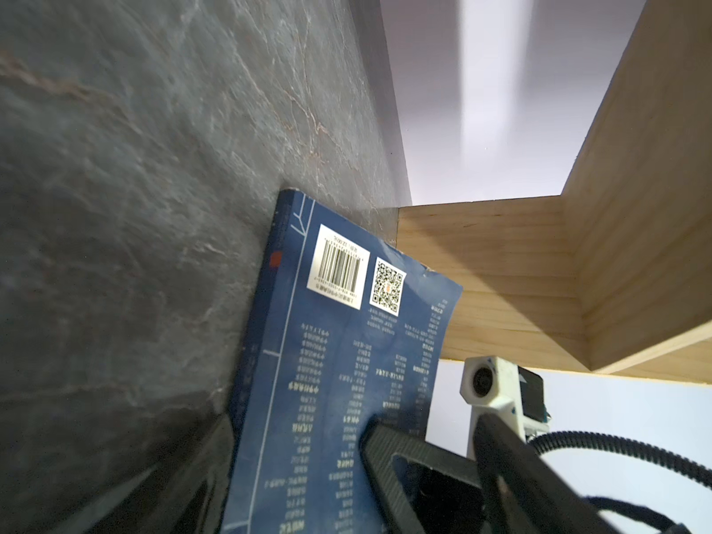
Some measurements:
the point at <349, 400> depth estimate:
141mm
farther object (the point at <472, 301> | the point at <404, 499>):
the point at <472, 301>
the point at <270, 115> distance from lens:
128mm
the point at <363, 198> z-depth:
267mm
